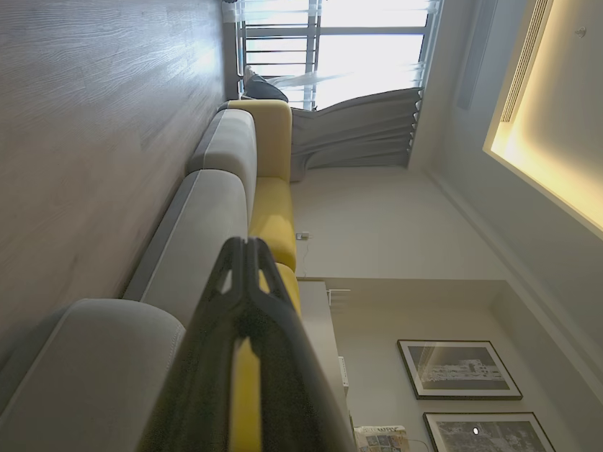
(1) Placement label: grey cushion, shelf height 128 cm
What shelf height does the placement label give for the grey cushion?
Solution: The label gives a shelf height of 128 cm.
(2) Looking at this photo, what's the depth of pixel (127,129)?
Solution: 110 cm.
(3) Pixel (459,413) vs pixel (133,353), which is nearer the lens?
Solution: The closer one is pixel (133,353).
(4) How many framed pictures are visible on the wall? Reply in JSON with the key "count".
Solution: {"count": 2}
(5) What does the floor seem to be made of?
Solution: The floor seems to be made of wood or a wood-look material.
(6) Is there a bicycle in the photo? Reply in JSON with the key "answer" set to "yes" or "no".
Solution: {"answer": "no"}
